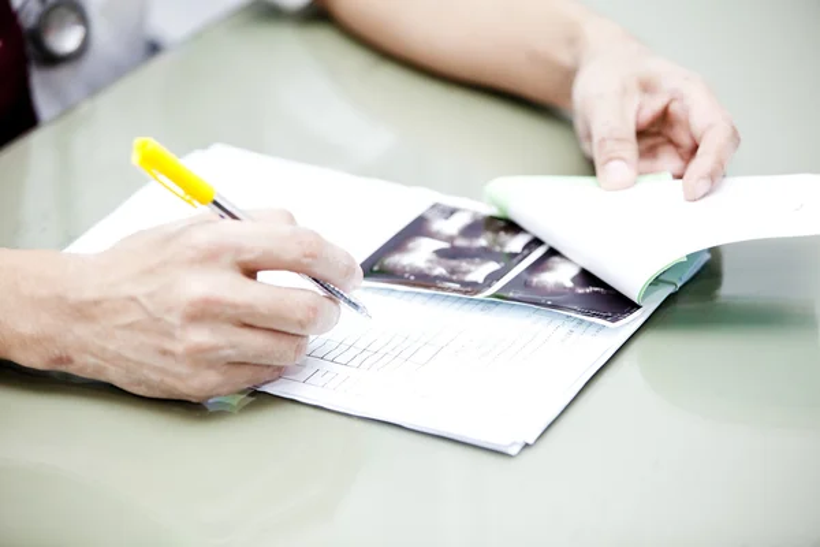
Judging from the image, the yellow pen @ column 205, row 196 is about 4.9 in long.
